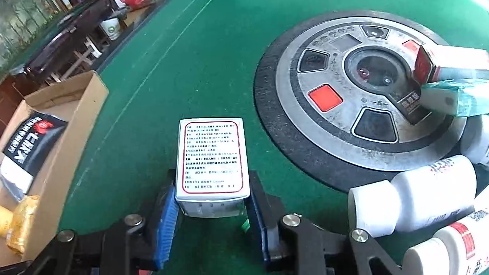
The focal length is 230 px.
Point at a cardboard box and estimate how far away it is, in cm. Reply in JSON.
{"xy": [213, 187], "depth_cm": 10.1}
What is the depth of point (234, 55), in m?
0.25
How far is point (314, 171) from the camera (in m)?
0.14
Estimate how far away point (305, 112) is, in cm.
16.9
